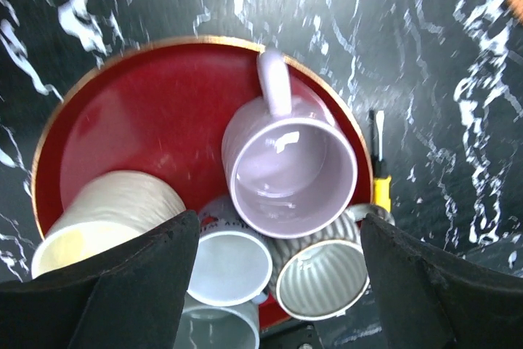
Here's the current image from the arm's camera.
To close up the space between the gripper and the red tray located at (140, 119), which way should the gripper move sideways?
Answer: left
With the mauve cup located at (290, 165) as the goal, is the required motion of the red tray located at (140, 119) to the left or to the right in the image?
Answer: right
